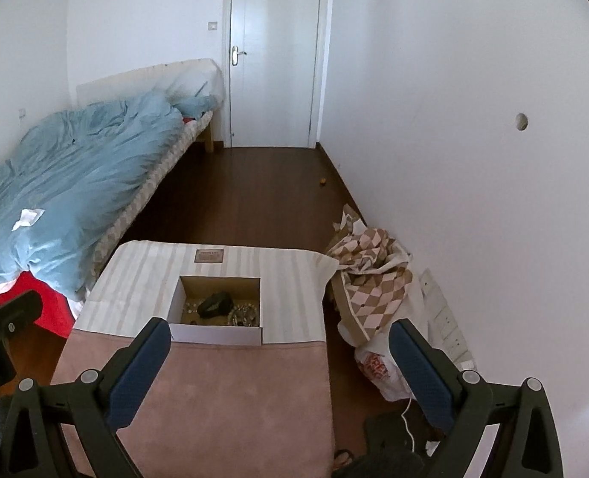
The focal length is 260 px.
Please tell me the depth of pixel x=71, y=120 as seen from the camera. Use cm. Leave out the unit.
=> 139.3
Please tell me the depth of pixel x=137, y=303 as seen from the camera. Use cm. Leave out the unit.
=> 51.4
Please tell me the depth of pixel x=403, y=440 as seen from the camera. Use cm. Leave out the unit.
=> 64.3
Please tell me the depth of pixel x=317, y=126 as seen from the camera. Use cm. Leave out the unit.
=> 246.7
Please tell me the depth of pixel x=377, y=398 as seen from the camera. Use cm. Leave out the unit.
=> 79.1
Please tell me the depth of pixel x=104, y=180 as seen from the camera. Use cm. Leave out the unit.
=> 70.4
